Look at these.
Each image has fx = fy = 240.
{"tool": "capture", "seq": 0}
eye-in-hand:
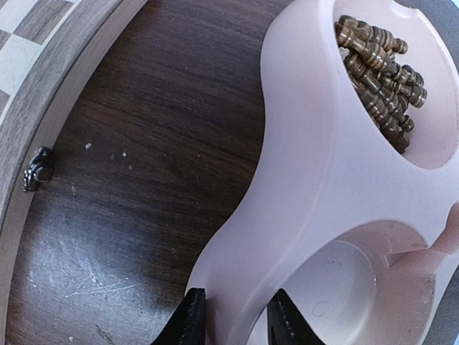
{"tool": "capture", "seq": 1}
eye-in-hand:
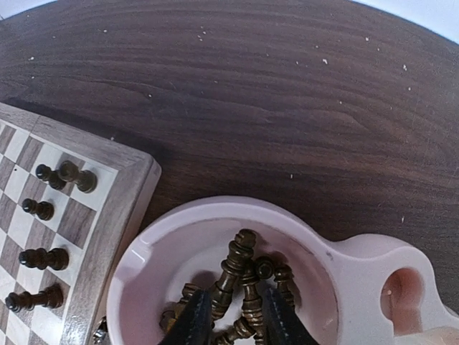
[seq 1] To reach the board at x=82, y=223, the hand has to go left.
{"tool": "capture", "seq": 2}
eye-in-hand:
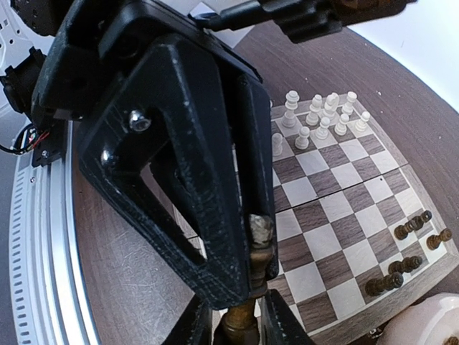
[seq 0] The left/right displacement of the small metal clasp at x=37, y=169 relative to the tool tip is 101 mm to the left.
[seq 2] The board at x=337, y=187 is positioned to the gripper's right.
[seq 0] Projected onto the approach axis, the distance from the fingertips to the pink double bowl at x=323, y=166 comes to 15 mm.
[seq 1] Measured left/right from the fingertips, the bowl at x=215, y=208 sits 11 mm to the left.
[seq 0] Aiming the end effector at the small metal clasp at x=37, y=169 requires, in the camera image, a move up.
